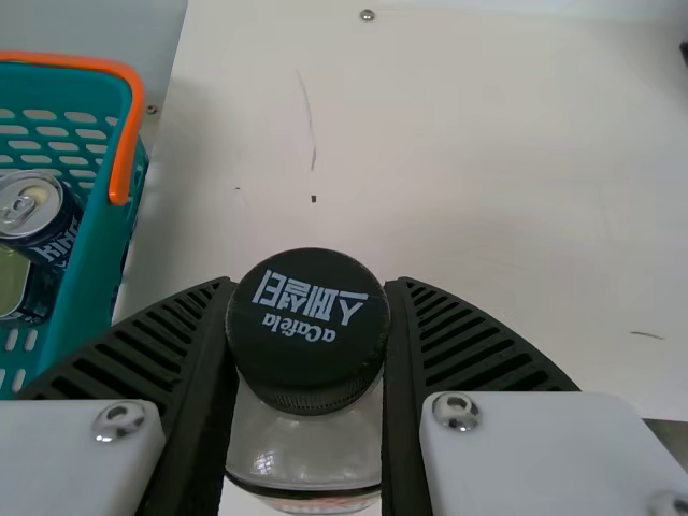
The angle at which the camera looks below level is 67°.
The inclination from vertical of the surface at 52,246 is 1°.
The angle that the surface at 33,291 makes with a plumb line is 0°.
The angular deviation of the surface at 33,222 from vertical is 88°.
